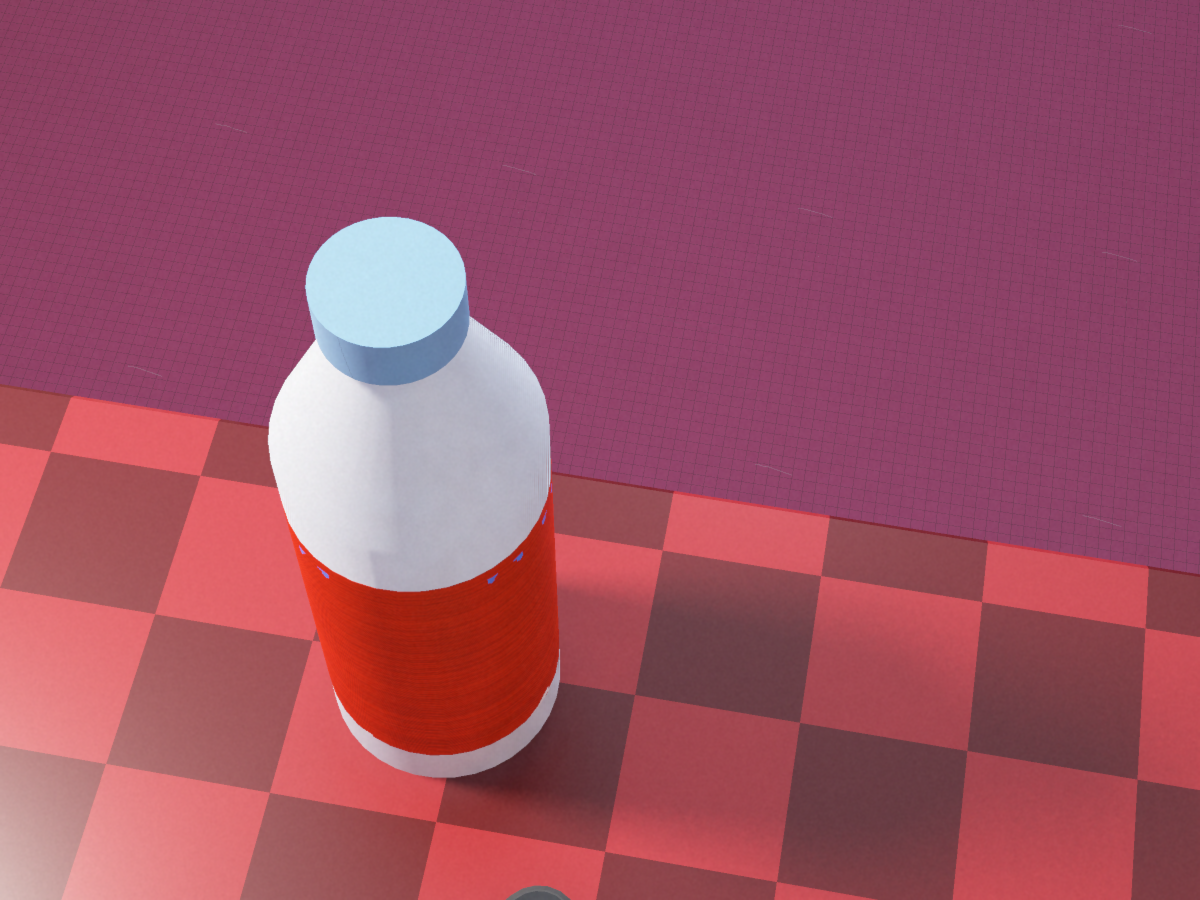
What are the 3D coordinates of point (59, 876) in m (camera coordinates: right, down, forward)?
(-0.134, 0.105, 0.506)

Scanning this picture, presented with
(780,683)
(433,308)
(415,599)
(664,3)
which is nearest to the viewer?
(433,308)

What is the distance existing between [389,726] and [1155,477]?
1203mm

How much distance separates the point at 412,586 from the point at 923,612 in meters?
0.171

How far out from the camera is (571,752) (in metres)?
0.523

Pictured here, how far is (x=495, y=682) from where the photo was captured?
0.479 meters

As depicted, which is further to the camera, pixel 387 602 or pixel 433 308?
pixel 387 602

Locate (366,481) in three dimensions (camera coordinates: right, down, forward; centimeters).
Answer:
(-4.6, 0.6, 40.6)

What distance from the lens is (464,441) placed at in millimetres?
405

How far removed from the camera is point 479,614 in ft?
1.464

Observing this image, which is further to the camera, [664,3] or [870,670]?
[664,3]

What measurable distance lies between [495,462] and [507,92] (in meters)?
1.421

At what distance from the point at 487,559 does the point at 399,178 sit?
135.3 centimetres

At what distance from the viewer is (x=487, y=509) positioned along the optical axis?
41.5 cm

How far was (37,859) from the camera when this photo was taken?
0.508 meters

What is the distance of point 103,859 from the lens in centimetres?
50.8

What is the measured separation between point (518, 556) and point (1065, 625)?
175mm

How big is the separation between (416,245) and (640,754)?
0.183 meters

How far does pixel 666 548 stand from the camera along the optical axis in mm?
553

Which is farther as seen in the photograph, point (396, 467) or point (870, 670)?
point (870, 670)

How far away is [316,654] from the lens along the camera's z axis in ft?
1.761

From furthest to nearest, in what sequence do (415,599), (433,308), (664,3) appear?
1. (664,3)
2. (415,599)
3. (433,308)

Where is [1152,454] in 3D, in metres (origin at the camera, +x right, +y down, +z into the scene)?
(0.434, 0.004, 1.607)
